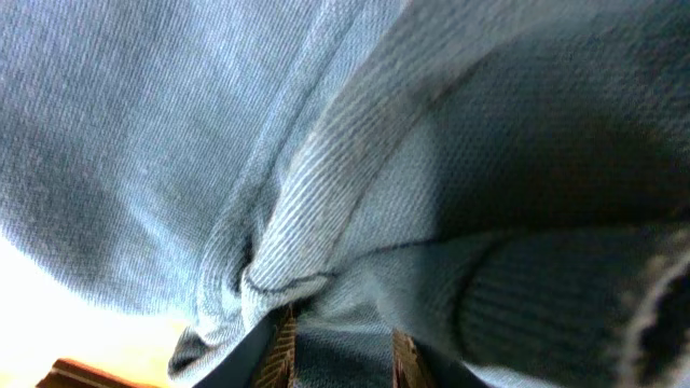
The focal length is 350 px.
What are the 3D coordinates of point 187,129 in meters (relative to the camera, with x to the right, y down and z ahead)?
(-0.038, -0.016, 0.084)

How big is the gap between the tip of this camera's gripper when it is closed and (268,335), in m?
0.028

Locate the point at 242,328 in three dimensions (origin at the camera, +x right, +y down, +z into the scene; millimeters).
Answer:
(-31, 40, 105)

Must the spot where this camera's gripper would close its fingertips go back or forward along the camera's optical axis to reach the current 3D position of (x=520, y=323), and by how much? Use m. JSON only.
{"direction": "back", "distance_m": 0.022}

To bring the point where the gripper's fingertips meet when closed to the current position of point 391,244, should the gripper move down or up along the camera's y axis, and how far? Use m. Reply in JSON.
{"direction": "up", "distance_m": 0.021}

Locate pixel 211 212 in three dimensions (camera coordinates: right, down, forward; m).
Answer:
(-0.036, 0.005, 0.094)

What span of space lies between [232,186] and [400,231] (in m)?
0.046

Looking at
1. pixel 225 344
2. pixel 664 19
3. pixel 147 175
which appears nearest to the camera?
pixel 664 19

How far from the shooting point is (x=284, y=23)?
74 millimetres

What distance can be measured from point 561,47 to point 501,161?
25 mm

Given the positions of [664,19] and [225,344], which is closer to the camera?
[664,19]

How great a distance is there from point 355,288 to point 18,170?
8.4 cm

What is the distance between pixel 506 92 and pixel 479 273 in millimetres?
41

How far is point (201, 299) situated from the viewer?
102 millimetres

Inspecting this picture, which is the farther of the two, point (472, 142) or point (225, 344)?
point (225, 344)

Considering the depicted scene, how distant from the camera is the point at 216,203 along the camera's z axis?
0.306 ft

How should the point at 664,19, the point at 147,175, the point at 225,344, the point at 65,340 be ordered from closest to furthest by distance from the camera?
the point at 664,19 < the point at 147,175 < the point at 225,344 < the point at 65,340

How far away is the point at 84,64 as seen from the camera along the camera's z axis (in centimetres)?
7.2

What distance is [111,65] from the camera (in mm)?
73

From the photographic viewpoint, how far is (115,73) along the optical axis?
74 mm

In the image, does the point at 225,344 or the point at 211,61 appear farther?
the point at 225,344

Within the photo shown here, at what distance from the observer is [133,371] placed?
0.228 metres

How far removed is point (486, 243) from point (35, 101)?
105 mm

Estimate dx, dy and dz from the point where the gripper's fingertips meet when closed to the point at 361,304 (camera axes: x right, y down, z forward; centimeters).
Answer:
(0.5, -0.3, 0.2)

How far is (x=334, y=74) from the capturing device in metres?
0.078

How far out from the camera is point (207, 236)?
0.316 feet

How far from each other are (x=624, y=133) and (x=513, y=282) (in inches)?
1.57
